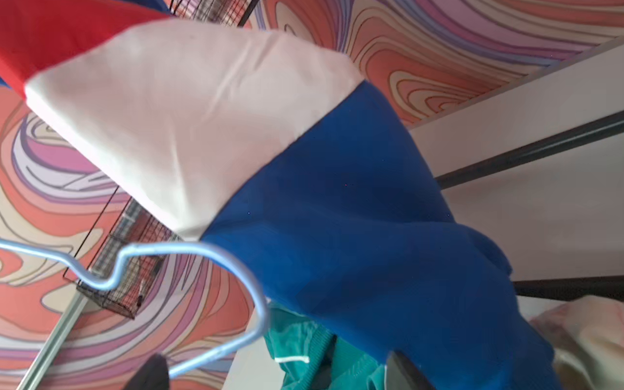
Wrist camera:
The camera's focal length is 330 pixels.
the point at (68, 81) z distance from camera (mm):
122
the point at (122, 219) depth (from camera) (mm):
729
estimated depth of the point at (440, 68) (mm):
588
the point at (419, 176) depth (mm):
186
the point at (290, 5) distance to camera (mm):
596
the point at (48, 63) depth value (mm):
121
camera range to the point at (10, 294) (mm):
623
